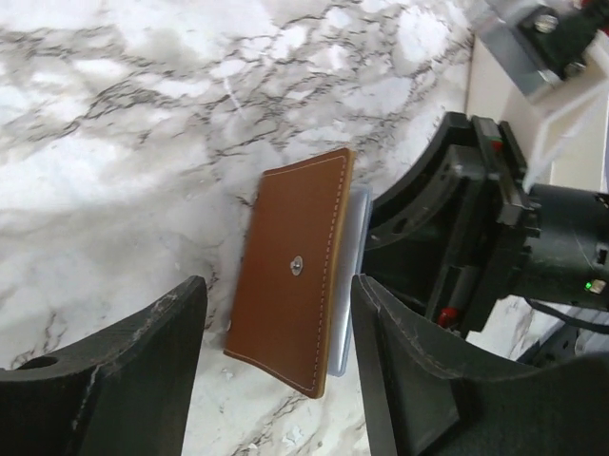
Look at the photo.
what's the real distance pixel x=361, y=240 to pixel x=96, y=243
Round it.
12 centimetres
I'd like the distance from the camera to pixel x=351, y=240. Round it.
19 centimetres
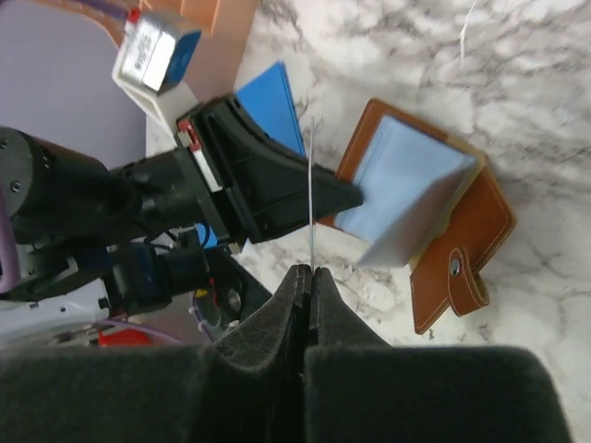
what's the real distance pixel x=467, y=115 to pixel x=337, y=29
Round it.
14 centimetres
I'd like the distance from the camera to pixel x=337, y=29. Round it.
33 centimetres
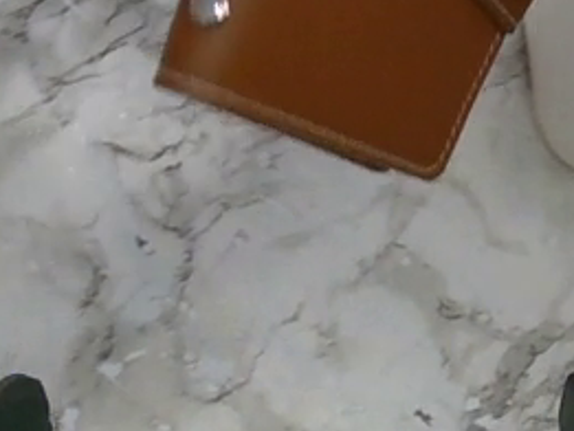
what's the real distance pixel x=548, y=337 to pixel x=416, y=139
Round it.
25 centimetres
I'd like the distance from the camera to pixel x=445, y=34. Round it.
20 centimetres
